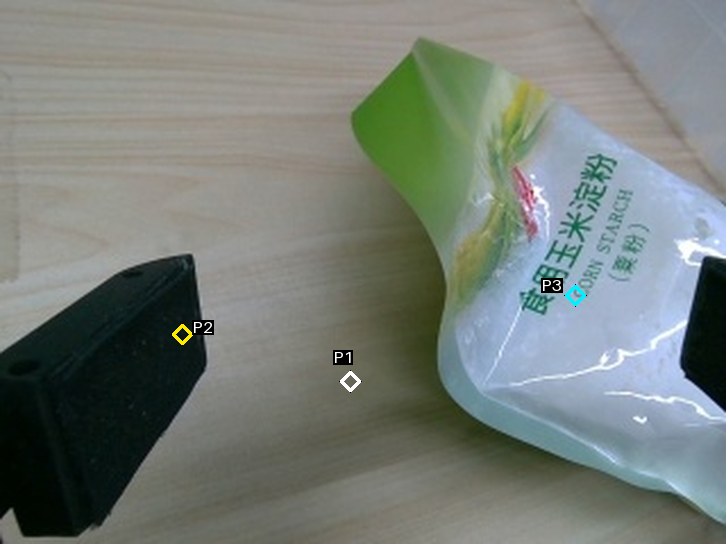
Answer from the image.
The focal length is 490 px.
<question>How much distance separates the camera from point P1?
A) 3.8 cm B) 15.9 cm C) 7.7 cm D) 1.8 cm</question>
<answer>B) 15.9 cm</answer>
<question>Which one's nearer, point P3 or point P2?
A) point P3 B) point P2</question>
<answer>B) point P2</answer>
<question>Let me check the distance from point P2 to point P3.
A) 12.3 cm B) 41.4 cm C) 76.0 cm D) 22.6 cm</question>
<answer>A) 12.3 cm</answer>
